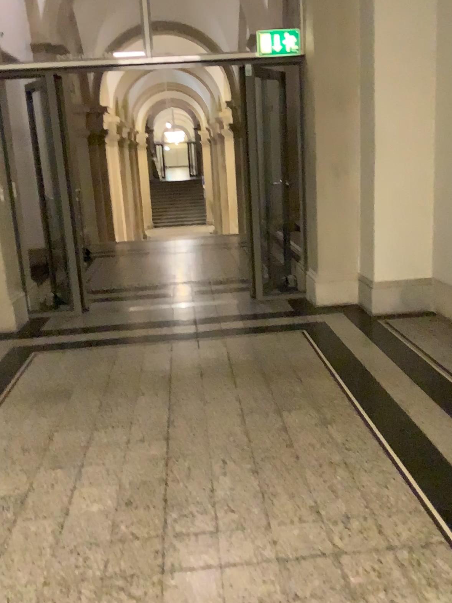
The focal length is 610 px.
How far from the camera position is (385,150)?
193 inches

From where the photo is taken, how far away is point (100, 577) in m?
2.10

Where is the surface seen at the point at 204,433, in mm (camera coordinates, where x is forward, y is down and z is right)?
(3132, 673, -111)

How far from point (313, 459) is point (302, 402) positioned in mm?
668

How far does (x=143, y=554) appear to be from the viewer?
221 cm

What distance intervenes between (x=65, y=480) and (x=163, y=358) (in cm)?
167

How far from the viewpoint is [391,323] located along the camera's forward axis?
188 inches

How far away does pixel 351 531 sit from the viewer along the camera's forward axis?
7.46ft

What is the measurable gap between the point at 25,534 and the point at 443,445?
185 centimetres

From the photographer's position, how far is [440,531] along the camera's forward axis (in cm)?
223

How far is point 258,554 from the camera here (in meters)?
2.18

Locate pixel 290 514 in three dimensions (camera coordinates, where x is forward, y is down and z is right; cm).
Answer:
(240, 83, 25)

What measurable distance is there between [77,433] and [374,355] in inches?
79.6

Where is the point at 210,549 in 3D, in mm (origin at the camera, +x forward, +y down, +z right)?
(2222, 891, -58)

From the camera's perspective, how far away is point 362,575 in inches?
80.4

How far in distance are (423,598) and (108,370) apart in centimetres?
268

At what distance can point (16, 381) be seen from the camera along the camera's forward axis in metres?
4.04
